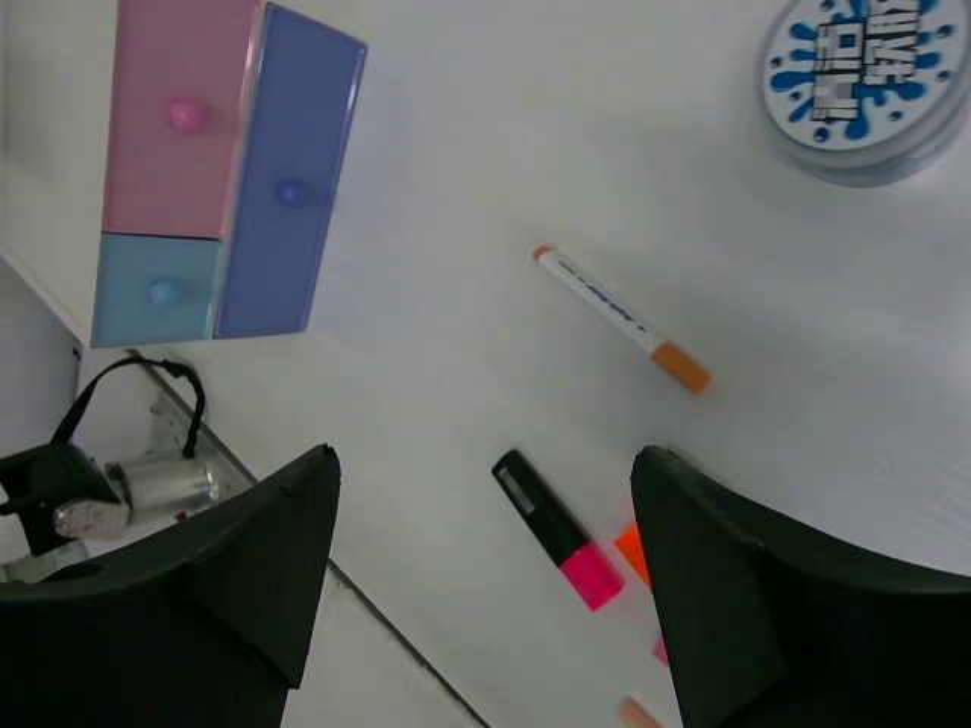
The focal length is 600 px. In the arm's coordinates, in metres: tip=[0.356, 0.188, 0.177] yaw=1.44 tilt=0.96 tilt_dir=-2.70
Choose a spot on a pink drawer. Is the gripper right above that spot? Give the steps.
Pink drawer: at (184, 53)
Where the gripper would land: (720, 383)
Offset right in the picture: about -0.268 m
Offset up in the picture: about 0.187 m
Picture right, in the arm's axes = (cos(yaw), sin(yaw)) = (cos(1.44), sin(1.44)) = (0.130, 0.991)
Picture up, in the arm's axes = (-sin(yaw), cos(yaw)) = (-0.991, 0.130)
Move = offset right * picture right + offset up * picture up = -0.268 * (0.130, 0.991) + 0.187 * (-0.991, 0.130) = (-0.220, -0.241) m
New position = tip + move = (0.356, 0.188) + (-0.220, -0.241) = (0.136, -0.053) m
Distance to move = sqrt((-0.220)^2 + (-0.241)^2) = 0.326 m
Lined up (within 0.02 m)? 0.326 >= 0.02, so no
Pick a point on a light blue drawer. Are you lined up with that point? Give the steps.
Light blue drawer: at (157, 281)
Where the gripper would land: (720, 383)
Offset right in the picture: about -0.318 m
Offset up in the picture: about 0.059 m
Picture right, in the arm's axes = (cos(yaw), sin(yaw)) = (cos(1.44), sin(1.44)) = (0.130, 0.991)
Picture up, in the arm's axes = (-sin(yaw), cos(yaw)) = (-0.991, 0.130)
Move = offset right * picture right + offset up * picture up = -0.318 * (0.130, 0.991) + 0.059 * (-0.991, 0.130) = (-0.100, -0.307) m
New position = tip + move = (0.356, 0.188) + (-0.100, -0.307) = (0.256, -0.119) m
Distance to move = sqrt((-0.100)^2 + (-0.307)^2) = 0.323 m
Lined up (within 0.02 m)? 0.323 >= 0.02, so no
